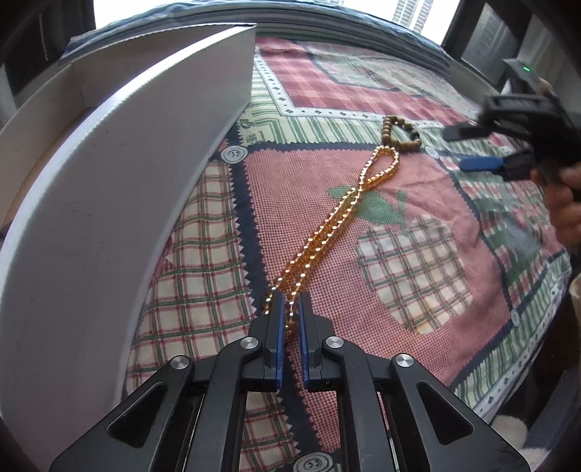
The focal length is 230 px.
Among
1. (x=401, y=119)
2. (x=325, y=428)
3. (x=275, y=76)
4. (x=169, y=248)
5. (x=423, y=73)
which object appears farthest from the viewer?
(x=423, y=73)

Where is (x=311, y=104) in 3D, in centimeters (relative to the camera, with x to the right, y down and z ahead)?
(2.7, -16.4, 24.6)

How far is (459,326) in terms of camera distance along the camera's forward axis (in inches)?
5.02

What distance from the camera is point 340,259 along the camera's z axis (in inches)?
5.93

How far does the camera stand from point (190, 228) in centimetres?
14.2

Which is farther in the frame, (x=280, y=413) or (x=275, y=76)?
(x=275, y=76)

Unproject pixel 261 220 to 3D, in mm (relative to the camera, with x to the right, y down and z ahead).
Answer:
(-20, -11, 156)

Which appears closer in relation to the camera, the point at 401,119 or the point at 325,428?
the point at 325,428

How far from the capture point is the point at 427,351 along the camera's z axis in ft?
0.39

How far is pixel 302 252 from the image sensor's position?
0.15 meters

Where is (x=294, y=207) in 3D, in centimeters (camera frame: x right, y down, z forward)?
(0.3, -2.1, 16.5)

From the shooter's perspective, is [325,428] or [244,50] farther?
[244,50]

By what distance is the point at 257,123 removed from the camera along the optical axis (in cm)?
20.9

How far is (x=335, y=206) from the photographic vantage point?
6.74 inches

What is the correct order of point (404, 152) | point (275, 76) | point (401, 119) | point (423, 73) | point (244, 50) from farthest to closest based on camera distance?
point (423, 73) > point (275, 76) > point (401, 119) > point (404, 152) > point (244, 50)

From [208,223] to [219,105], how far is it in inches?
3.90

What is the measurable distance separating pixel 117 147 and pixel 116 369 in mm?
119

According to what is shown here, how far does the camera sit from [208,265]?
134 mm

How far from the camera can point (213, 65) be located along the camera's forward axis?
4.65 inches

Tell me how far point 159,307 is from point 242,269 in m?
0.06

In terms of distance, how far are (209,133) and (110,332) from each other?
0.16 m

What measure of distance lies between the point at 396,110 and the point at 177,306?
0.37m
